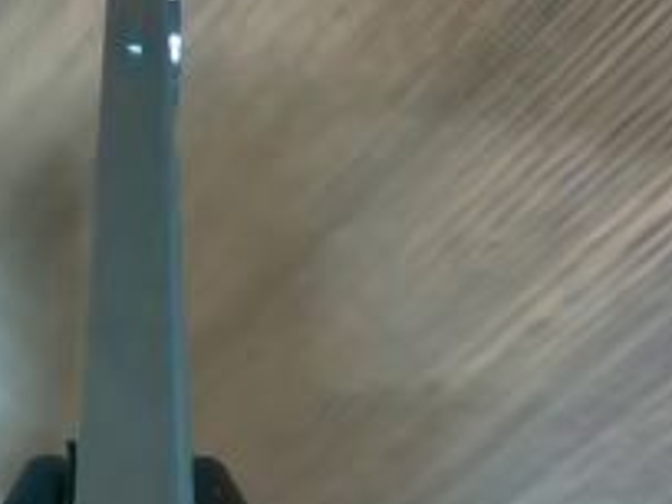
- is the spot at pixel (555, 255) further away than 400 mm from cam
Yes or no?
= No.
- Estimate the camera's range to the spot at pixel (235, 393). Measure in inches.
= 10.4
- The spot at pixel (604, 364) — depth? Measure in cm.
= 24.6
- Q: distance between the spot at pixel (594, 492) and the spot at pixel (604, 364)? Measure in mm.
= 28
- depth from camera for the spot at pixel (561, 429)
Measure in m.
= 0.249
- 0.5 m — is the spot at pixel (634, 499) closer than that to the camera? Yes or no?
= Yes.
